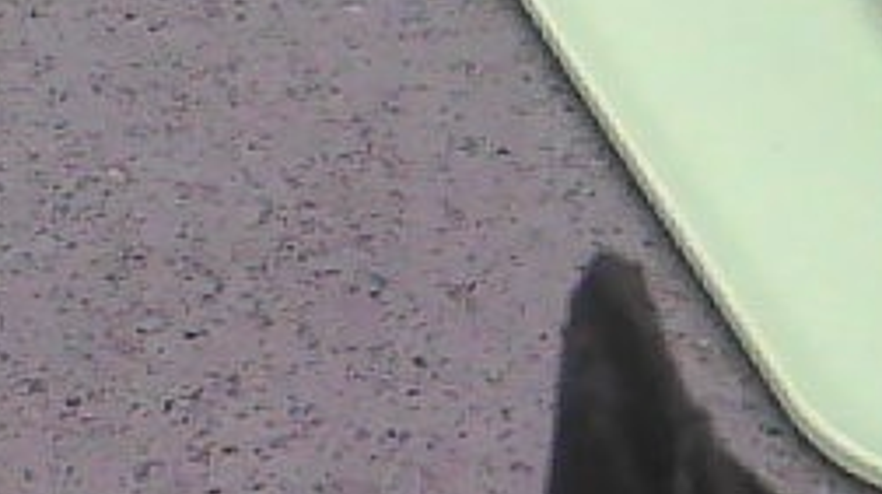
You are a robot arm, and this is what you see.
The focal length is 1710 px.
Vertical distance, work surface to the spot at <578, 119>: 0 mm
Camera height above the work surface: 305 mm
